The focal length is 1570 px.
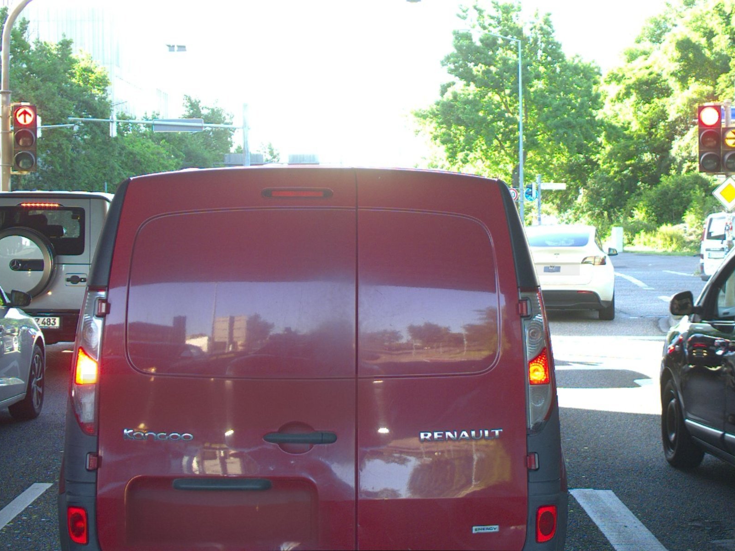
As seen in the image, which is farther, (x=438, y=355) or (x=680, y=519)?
(x=680, y=519)

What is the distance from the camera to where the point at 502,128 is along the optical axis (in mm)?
72500

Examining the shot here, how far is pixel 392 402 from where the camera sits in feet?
16.7

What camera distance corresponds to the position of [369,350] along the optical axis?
5081 mm

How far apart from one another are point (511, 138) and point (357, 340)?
70236 mm

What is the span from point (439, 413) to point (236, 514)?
73 cm

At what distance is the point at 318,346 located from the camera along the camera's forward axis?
5.06 m

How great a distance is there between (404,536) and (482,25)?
6658 cm

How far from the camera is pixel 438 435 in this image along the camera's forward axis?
16.6 feet

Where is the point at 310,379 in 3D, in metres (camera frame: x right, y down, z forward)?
(-0.18, 0.33, 5.08)

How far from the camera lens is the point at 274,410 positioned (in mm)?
5088

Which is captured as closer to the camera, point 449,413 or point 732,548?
point 449,413

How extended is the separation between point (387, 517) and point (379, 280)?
0.76m

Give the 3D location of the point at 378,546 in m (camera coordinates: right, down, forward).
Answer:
(0.03, 0.86, 5.06)

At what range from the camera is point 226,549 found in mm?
5073

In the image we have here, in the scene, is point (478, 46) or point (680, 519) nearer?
point (680, 519)

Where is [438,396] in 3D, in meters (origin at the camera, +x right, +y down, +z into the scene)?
(0.23, 0.39, 5.11)

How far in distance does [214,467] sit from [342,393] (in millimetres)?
478

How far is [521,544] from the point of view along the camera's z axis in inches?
202

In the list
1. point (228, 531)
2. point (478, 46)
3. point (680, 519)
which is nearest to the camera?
point (228, 531)

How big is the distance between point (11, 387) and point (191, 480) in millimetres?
6769

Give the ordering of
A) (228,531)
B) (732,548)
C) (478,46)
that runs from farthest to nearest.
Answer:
1. (478,46)
2. (732,548)
3. (228,531)

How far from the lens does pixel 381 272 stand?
200 inches
